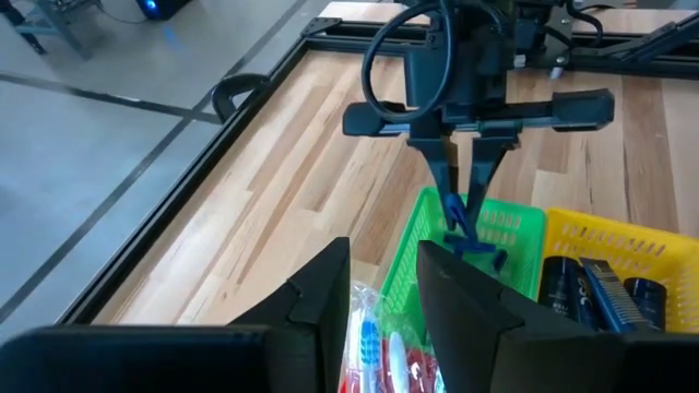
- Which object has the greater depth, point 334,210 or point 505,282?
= point 334,210
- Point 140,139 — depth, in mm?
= 2215
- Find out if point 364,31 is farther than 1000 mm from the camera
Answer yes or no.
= no
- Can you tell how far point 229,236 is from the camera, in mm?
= 433
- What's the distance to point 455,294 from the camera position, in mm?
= 75
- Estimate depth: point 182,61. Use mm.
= 2775
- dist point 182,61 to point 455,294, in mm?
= 3219
